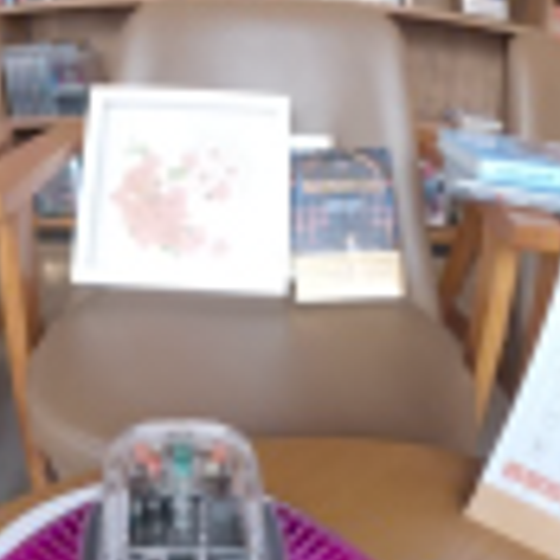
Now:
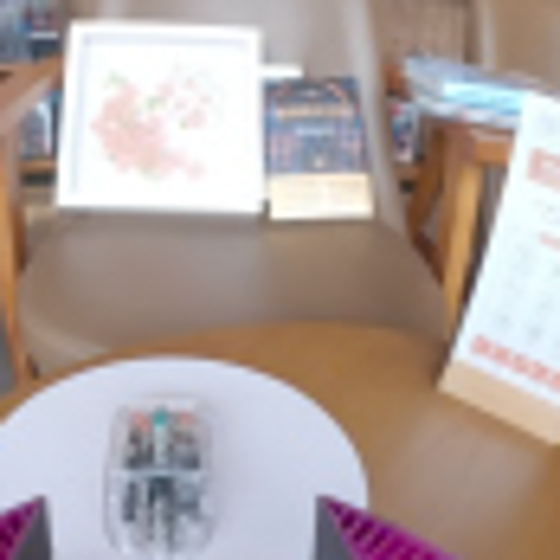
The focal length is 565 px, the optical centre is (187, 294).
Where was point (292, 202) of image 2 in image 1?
[320, 282]
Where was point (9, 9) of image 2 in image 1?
[38, 62]
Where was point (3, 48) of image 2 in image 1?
[31, 101]
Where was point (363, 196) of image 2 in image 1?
[394, 276]
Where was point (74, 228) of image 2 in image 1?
[89, 305]
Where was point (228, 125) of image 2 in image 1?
[254, 199]
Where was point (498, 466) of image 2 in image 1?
out of view
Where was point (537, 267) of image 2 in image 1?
out of view
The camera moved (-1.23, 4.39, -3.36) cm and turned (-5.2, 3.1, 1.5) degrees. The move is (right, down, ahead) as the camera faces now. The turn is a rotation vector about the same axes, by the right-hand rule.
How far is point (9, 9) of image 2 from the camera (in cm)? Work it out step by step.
In image 1: (38, 62)
Lens distortion: too large to triangulate
Depth by eye ≈ 158.7 cm
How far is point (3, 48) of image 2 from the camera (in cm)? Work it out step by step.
In image 1: (31, 101)
Lens distortion: too large to triangulate
Depth by eye ≈ 165.9 cm
